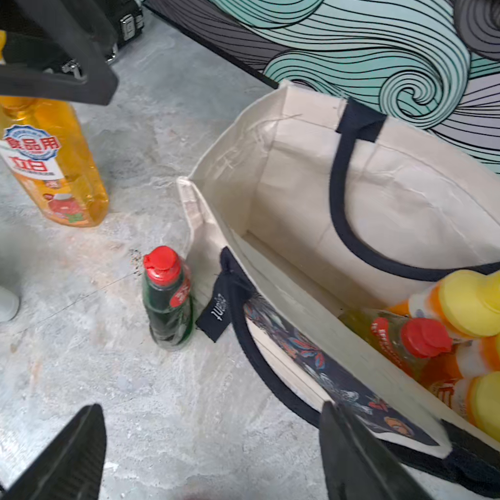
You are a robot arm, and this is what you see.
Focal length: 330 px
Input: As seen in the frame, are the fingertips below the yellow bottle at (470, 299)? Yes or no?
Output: yes
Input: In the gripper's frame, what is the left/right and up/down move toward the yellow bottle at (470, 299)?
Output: right: 211 millimetres, then down: 71 millimetres
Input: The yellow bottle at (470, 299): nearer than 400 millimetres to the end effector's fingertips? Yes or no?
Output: yes
